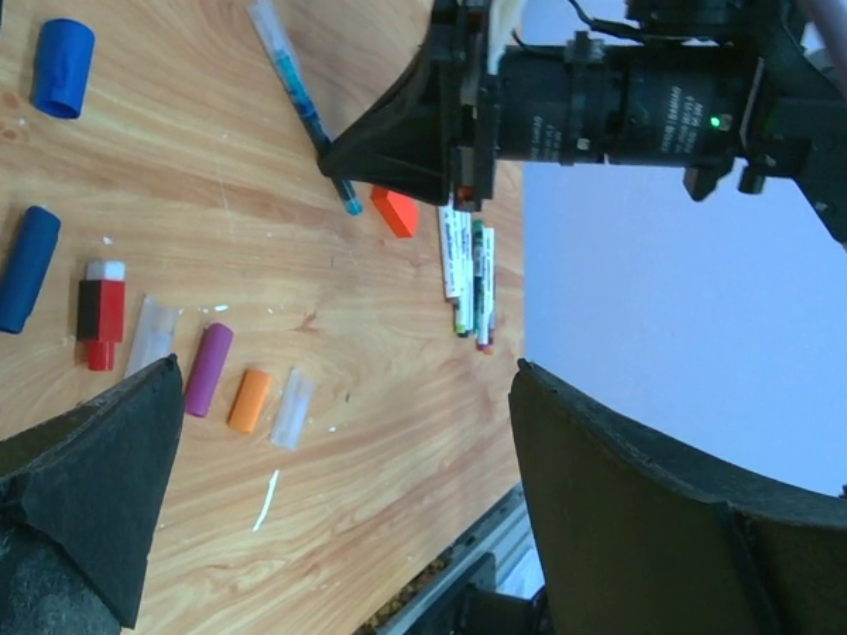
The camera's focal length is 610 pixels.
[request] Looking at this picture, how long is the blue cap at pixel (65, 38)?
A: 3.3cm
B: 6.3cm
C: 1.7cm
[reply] A
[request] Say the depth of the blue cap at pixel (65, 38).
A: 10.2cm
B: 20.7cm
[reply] B
